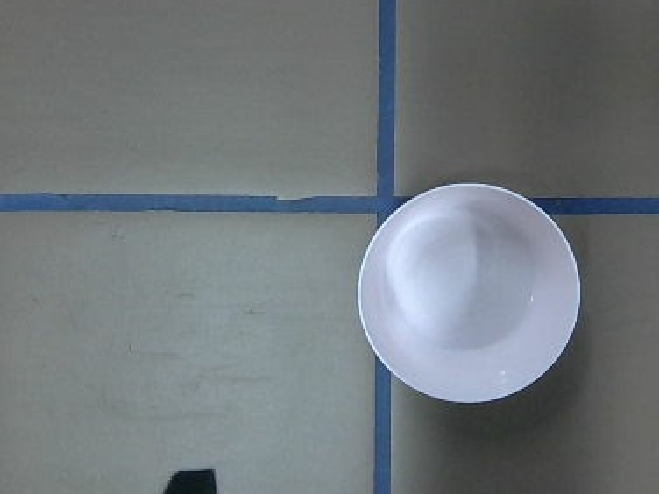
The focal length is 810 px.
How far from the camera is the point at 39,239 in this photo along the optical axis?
49.9 cm

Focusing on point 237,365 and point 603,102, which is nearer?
point 603,102

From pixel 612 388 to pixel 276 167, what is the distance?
0.785 ft

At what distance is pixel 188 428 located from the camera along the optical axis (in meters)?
0.506

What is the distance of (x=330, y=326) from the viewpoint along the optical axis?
1.609ft

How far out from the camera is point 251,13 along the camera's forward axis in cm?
46.9

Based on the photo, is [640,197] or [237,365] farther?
[237,365]

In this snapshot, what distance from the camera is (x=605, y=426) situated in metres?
0.483

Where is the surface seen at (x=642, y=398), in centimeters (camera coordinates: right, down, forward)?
(18.7, 9.1, 47.9)

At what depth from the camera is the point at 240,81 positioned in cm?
47.5

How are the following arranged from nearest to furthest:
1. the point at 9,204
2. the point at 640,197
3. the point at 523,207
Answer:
1. the point at 523,207
2. the point at 640,197
3. the point at 9,204

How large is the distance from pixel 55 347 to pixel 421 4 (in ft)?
0.978

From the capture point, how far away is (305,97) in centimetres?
47.3

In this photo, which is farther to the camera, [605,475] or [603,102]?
[605,475]

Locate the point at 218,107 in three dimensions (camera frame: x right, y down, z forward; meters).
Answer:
(-0.065, -0.082, 0.479)

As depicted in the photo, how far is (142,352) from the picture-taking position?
1.648 ft

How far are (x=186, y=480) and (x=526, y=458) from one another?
382 mm

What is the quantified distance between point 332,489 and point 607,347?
7.32 inches

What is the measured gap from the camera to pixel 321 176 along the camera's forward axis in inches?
18.84

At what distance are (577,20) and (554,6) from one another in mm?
16

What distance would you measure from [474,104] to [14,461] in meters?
0.350

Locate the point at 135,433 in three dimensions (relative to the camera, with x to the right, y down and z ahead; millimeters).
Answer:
(-116, 112, 510)

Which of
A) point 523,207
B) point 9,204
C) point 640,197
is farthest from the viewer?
point 9,204
